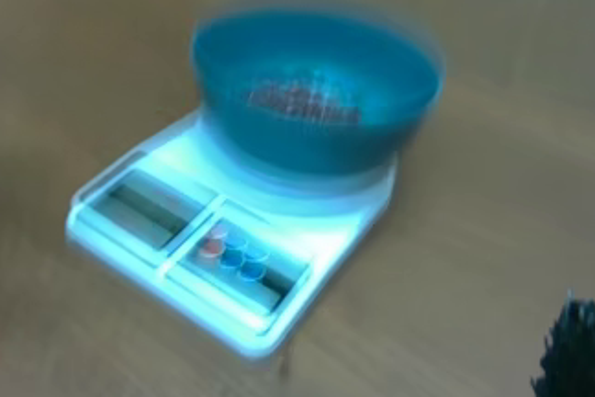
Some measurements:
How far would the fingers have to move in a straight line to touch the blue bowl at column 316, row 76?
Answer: 39 centimeters
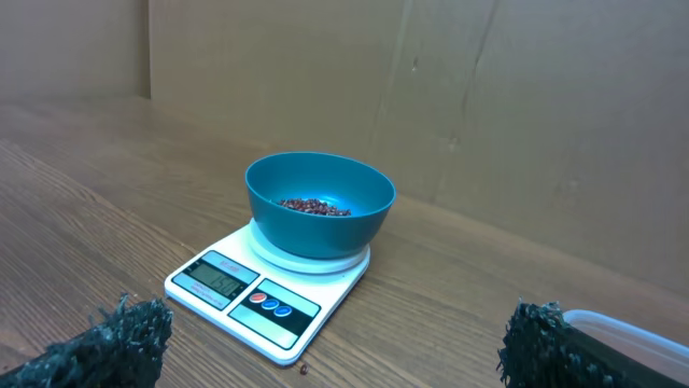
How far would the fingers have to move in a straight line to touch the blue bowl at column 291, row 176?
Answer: 37 centimeters
